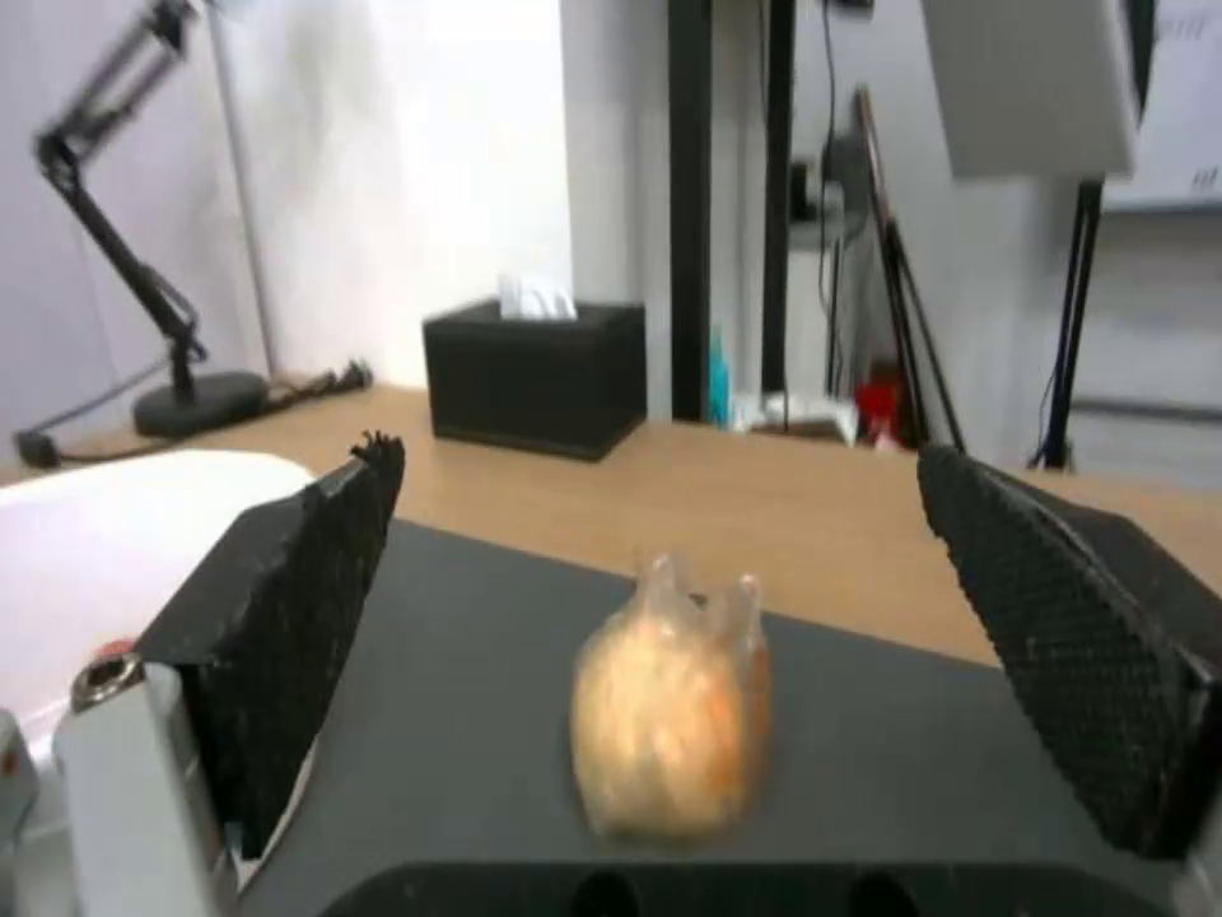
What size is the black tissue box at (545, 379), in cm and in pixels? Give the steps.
Physical span ≈ 22.7 cm
Edges: (428, 375), (646, 383)
Span in pixels = √((646 - 428)² + (383 - 375)²) = 218 px
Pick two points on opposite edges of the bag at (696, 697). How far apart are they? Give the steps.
Physical span ≈ 8.4 cm
Edges: (573, 697), (769, 697)
Span in pixels = 769 - 573 = 196 px
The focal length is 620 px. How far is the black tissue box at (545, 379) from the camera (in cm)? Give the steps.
Distance = focal length · physical span / span in pixels = 620 · 22.7 / 218 = 64.6 cm
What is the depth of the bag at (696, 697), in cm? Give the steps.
Distance = focal length · physical span / span in pixels = 620 · 8.4 / 196 = 26.6 cm
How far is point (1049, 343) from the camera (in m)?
2.40
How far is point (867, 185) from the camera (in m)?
2.44
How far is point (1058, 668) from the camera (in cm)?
8.6
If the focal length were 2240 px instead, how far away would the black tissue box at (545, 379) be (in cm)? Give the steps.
Distance = focal length · physical span / span in pixels = 2240 · 22.7 / 218 = 233.2 cm
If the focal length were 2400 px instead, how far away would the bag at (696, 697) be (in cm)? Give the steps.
Distance = focal length · physical span / span in pixels = 2400 · 8.4 / 196 = 102.9 cm
